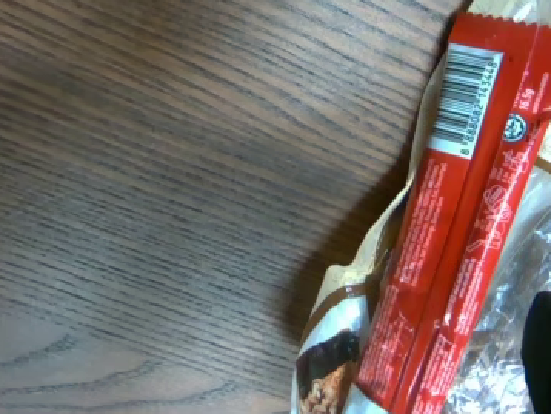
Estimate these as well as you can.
The in-plane displacement between the gripper axis and the barcode amounts to 66 mm right and 28 mm up.
The in-plane displacement between the gripper axis and the red bar wrapper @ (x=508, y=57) amounts to 75 mm right and 31 mm up.
For the fingertips to be even with the red bar wrapper, the arm must advance 69 mm.
